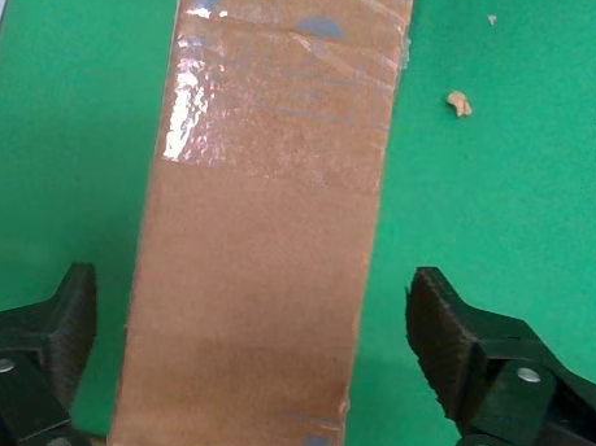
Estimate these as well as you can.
Say the depth of the spot at [14, 202]. -> 35.2cm
Say the depth of the spot at [68, 262]. -> 35.1cm
Say the depth of the spot at [561, 129]. -> 36.0cm
Say the depth of the spot at [482, 100]. -> 36.0cm
Say the depth of the spot at [435, 112]. -> 35.9cm
Say the depth of the spot at [491, 60]. -> 36.2cm
